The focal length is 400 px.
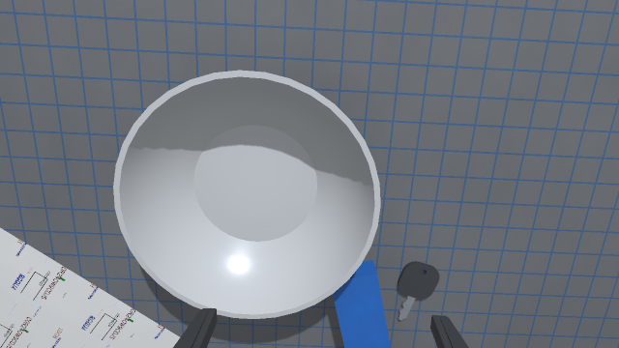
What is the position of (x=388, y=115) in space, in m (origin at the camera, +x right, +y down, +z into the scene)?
(0.045, -0.034, 0.227)

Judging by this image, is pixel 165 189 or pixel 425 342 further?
pixel 425 342

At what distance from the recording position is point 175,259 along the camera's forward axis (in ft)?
0.74

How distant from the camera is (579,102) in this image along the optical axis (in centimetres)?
22.5

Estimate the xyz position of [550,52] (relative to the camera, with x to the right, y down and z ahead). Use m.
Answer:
(0.131, -0.066, 0.217)

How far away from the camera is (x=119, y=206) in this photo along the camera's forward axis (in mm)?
203

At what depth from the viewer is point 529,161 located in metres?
0.24

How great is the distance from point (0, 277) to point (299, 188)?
0.663 ft

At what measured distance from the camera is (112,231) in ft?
0.81

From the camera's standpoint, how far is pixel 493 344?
275mm

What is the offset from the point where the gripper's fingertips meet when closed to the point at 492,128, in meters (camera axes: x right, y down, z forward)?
(0.102, -0.067, 0.116)

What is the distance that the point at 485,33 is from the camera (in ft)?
0.70

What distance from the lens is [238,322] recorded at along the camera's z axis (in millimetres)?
268

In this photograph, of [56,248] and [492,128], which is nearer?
[492,128]

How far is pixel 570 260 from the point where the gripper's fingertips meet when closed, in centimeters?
21.7

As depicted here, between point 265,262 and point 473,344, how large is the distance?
0.516 feet

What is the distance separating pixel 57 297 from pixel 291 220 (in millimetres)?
164

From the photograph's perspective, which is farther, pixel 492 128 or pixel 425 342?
pixel 425 342

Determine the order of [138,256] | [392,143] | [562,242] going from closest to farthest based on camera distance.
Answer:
[138,256] < [392,143] < [562,242]

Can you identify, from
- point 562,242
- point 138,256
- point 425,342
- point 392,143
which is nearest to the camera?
point 138,256

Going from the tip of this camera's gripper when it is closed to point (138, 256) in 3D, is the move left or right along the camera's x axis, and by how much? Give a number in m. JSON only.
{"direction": "left", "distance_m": 0.095}

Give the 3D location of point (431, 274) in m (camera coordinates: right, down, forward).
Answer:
(0.078, 0.064, 0.255)

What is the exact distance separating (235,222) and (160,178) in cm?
5.1

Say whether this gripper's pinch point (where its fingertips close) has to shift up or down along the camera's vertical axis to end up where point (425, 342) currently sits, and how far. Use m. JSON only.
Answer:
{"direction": "down", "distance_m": 0.075}

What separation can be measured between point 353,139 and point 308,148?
39 millimetres

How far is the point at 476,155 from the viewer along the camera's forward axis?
0.769 feet

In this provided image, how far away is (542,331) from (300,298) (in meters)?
0.17
